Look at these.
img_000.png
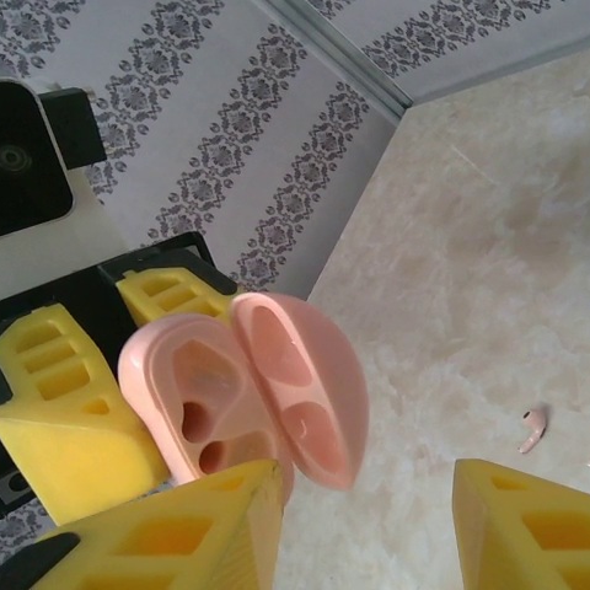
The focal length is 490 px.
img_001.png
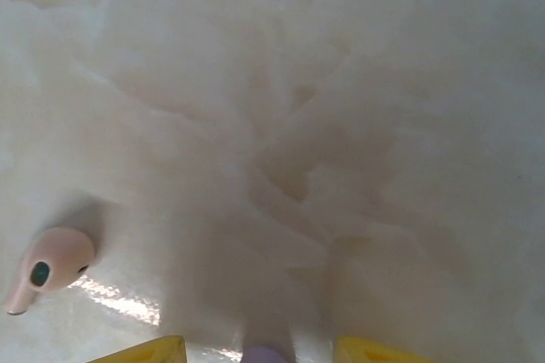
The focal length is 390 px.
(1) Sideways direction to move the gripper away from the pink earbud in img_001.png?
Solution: right
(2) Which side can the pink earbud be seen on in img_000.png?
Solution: right
